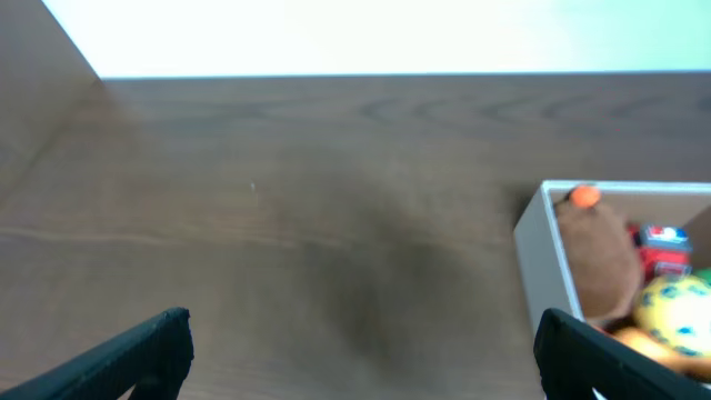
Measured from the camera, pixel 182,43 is 62.0 cm away.
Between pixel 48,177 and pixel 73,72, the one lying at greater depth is pixel 73,72.
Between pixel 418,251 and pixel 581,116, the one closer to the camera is pixel 418,251.
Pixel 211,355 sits 37.9 cm from the camera.
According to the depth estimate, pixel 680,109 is 55.2 cm from the camera.
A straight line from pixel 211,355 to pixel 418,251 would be 25.6 cm long.
